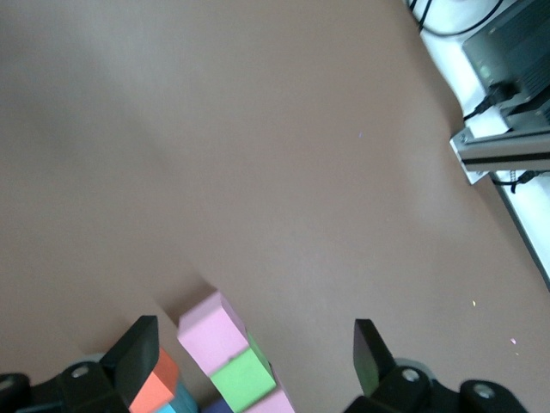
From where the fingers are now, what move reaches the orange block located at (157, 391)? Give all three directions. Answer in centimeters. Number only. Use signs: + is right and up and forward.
[-12.7, -16.3, +19.8]
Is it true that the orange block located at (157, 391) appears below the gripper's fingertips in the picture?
yes
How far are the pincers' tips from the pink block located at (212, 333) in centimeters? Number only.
24.2
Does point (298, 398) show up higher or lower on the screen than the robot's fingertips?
lower
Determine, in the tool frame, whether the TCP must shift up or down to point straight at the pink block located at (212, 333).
down
